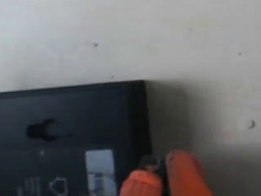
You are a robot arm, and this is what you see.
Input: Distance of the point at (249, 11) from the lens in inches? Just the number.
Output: 5.2
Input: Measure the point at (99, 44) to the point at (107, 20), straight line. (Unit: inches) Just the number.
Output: 0.4
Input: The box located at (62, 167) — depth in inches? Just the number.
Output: 5.1
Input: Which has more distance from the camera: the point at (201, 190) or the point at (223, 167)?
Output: point at (223, 167)
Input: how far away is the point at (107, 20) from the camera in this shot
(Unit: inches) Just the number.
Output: 6.0
